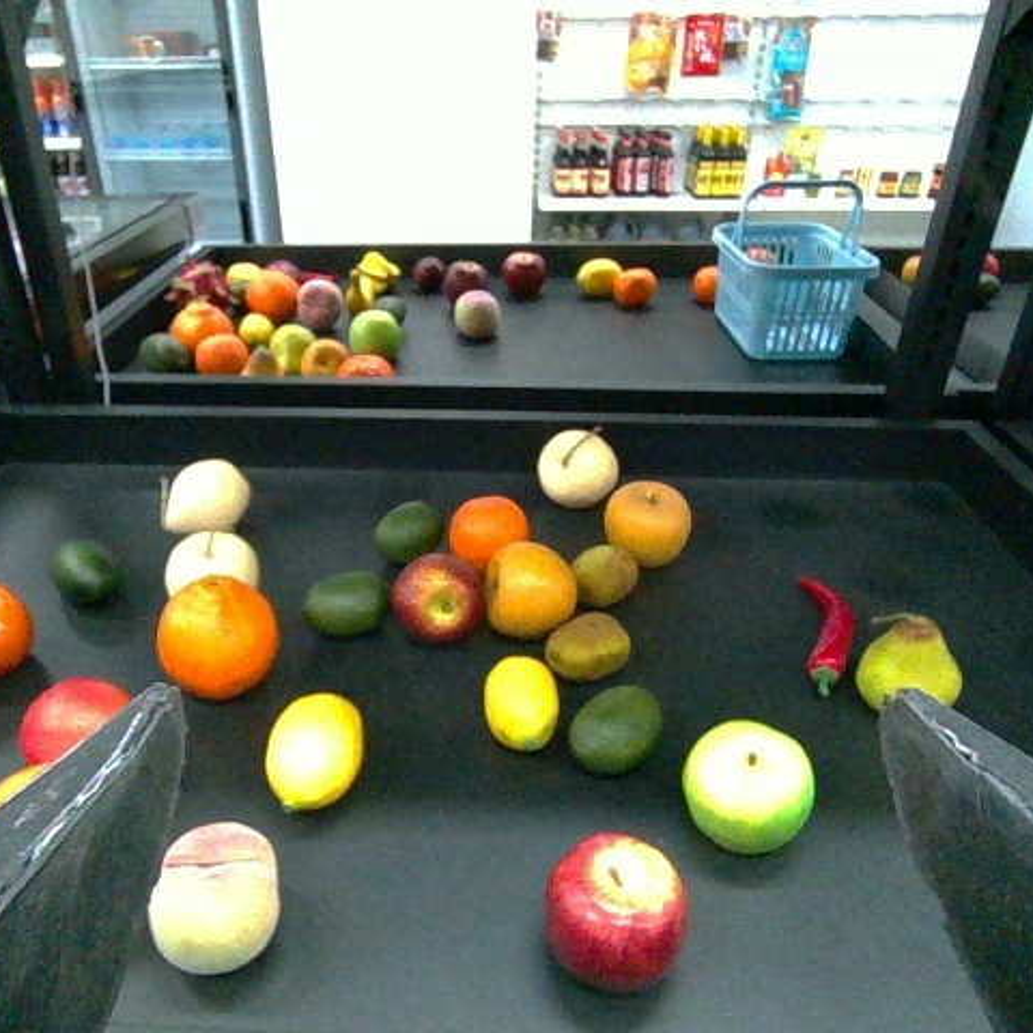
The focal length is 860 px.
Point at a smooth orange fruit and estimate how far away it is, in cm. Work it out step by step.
Pixel: (220, 629)
Edge pixels: (198, 696), (237, 579)
Size in pixels = sqrt((237 - 198)**2 + (696 - 579)**2) = 123 px
True size ~ 9.8 cm
Distance = focal length * true size / size in pixels = 860 * 9.8 / 123 = 68.5 cm
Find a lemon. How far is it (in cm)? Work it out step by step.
Pixel: (315, 752)
Edge pixels: (314, 694), (314, 808)
Size in pixels = 808 - 694 = 114 px
True size ~ 8.2 cm
Distance = focal length * true size / size in pixels = 860 * 8.2 / 114 = 61.9 cm
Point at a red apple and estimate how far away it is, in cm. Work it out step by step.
Pixel: (616, 894)
Edge pixels: (547, 912), (687, 912)
Size in pixels = 687 - 547 = 140 px
True size ~ 8.0 cm
Distance = focal length * true size / size in pixels = 860 * 8.0 / 140 = 49.1 cm
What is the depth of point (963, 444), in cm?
102.9
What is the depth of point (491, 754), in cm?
66.2
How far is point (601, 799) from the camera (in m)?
0.623
